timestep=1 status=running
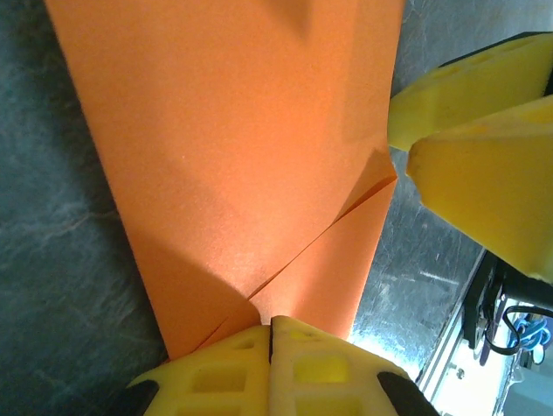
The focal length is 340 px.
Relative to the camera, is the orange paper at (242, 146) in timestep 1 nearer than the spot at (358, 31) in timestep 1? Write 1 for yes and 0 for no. 1
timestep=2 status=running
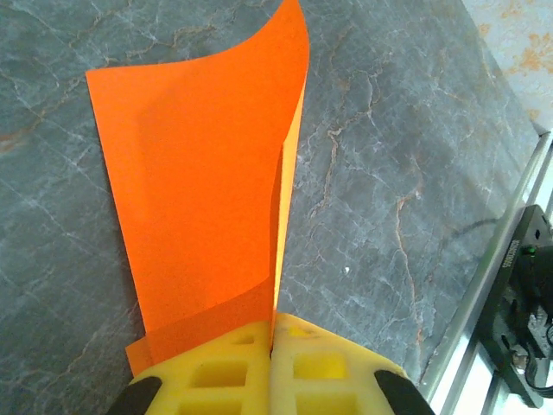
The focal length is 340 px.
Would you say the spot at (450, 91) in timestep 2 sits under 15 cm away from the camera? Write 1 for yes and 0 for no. 0
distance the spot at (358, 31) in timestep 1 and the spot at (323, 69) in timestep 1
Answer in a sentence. The distance separating the spot at (358, 31) in timestep 1 and the spot at (323, 69) in timestep 1 is roughly 2.3 cm.
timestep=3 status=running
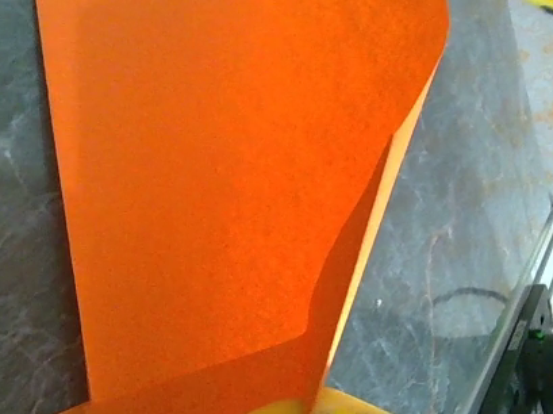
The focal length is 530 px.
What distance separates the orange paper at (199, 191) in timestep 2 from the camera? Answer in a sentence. The range from the camera to the orange paper at (199, 191) in timestep 2 is 12.2 cm.
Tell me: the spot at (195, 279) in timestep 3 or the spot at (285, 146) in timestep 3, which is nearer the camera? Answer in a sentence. Of the two, the spot at (195, 279) in timestep 3 and the spot at (285, 146) in timestep 3, the one nearest the camera is the spot at (195, 279) in timestep 3.
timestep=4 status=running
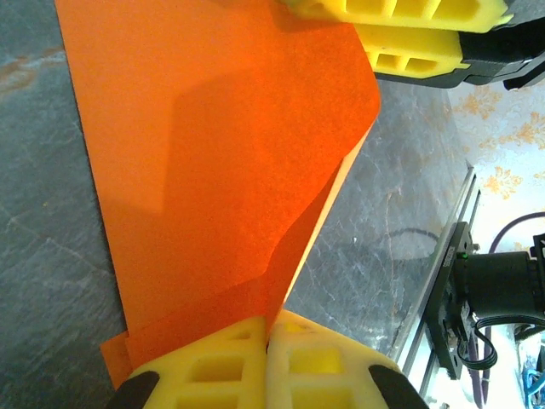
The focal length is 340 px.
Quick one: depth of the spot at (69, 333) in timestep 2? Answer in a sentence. The distance from the camera to the spot at (69, 333) in timestep 2 is 10.4 cm.
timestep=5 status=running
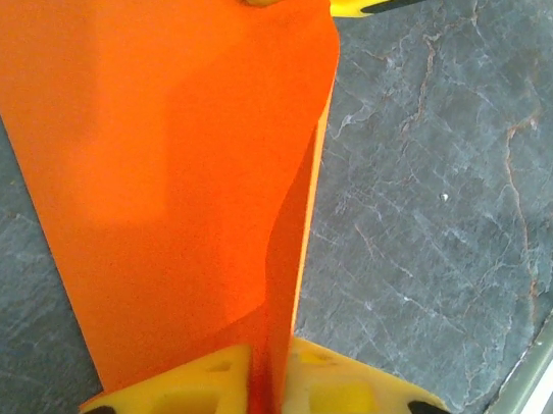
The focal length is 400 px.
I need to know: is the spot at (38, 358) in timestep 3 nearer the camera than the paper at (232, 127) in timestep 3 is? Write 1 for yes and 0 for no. 1
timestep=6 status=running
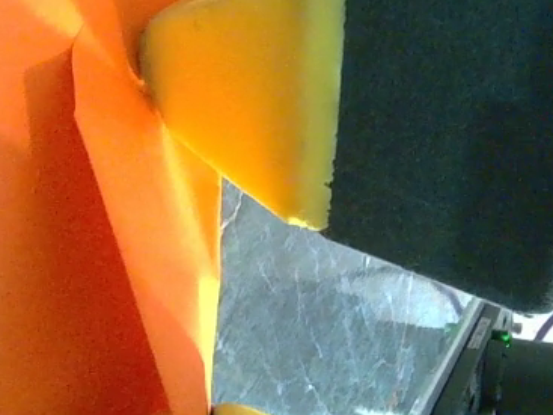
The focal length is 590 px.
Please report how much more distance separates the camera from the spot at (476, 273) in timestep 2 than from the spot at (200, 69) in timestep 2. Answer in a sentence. From the viewpoint, the spot at (476, 273) in timestep 2 is farther than the spot at (200, 69) in timestep 2 by approximately 11.3 cm.
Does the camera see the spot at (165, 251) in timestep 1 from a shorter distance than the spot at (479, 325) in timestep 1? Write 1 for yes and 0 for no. 1
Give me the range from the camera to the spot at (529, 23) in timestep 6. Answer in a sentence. The distance between the lens and the spot at (529, 23) in timestep 6 is 6.7 cm.
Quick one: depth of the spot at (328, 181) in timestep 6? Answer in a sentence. The spot at (328, 181) in timestep 6 has a depth from the camera of 7.9 cm.
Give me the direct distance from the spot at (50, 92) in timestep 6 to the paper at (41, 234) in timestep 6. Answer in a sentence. The vector from the spot at (50, 92) in timestep 6 to the paper at (41, 234) in timestep 6 has a length of 1.9 cm.
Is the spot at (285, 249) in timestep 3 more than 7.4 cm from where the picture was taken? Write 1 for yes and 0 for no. 1
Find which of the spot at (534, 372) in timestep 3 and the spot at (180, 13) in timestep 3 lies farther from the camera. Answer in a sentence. Given the spot at (534, 372) in timestep 3 and the spot at (180, 13) in timestep 3, the farther one from the lens is the spot at (534, 372) in timestep 3.
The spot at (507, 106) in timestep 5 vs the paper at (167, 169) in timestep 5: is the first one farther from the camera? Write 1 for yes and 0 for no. 1
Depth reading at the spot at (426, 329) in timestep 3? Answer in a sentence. The depth of the spot at (426, 329) in timestep 3 is 23.8 cm.
